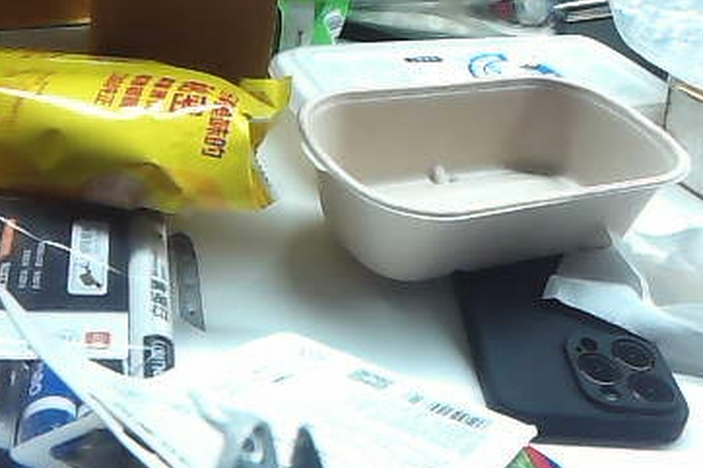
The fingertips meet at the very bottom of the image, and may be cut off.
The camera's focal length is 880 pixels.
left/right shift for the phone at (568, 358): Right: 90 millimetres.
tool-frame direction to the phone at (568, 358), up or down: Down.
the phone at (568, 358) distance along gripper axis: 199 millimetres.
